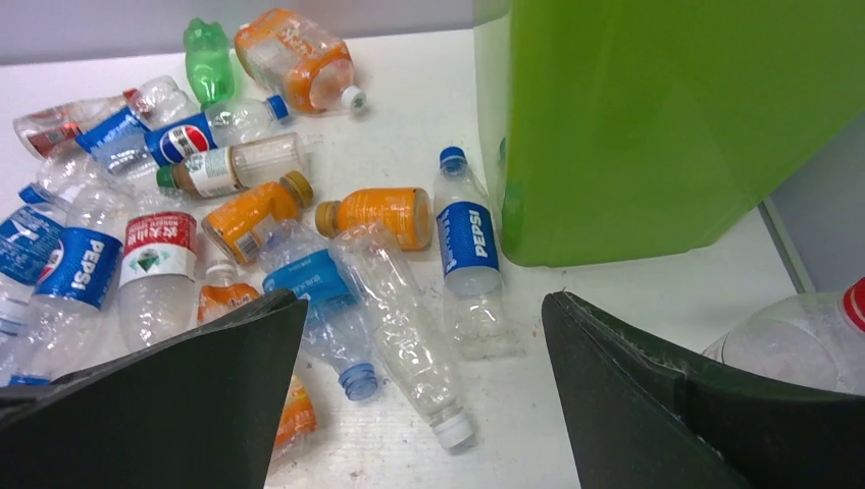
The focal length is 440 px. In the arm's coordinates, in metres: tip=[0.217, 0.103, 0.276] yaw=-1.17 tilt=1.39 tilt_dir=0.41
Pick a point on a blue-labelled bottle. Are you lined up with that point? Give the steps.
Blue-labelled bottle: pixel (298, 265)
Going straight down, the gripper lands at: (447, 414)
Offset right in the image ≈ -0.148 m
Offset up in the image ≈ 0.145 m
Image right, in the arm's axes = (cos(yaw), sin(yaw)) = (cos(-1.17), sin(-1.17)) = (0.390, -0.921)
Image up, in the arm's axes = (-sin(yaw), cos(yaw)) = (0.921, 0.390)
Move = offset right × image right + offset up × image up = -0.148 × (0.390, -0.921) + 0.145 × (0.921, 0.390) = (0.076, 0.193) m
Goal = tip + move = (0.217, 0.103) + (0.076, 0.193) = (0.293, 0.296) m
Length of the move = √(0.076² + 0.193²) = 0.207 m
Lined up (within 0.02 m)? 0.207 ≥ 0.02, so no
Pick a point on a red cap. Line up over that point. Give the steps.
Red cap: pixel (854, 295)
Going straight down, the gripper lands at: (447, 414)
Offset right in the image ≈ 0.199 m
Offset up in the image ≈ 0.021 m
Image right, in the arm's axes = (cos(yaw), sin(yaw)) = (cos(-1.17), sin(-1.17)) = (0.390, -0.921)
Image up, in the arm's axes = (-sin(yaw), cos(yaw)) = (0.921, 0.390)
Move = offset right × image right + offset up × image up = 0.199 × (0.390, -0.921) + 0.021 × (0.921, 0.390) = (0.097, -0.175) m
Goal = tip + move = (0.217, 0.103) + (0.097, -0.175) = (0.314, -0.072) m
Length of the move = √(0.097² + (-0.175)²) = 0.200 m
Lined up already (within 0.02 m)? 0.200 ≥ 0.02, so no
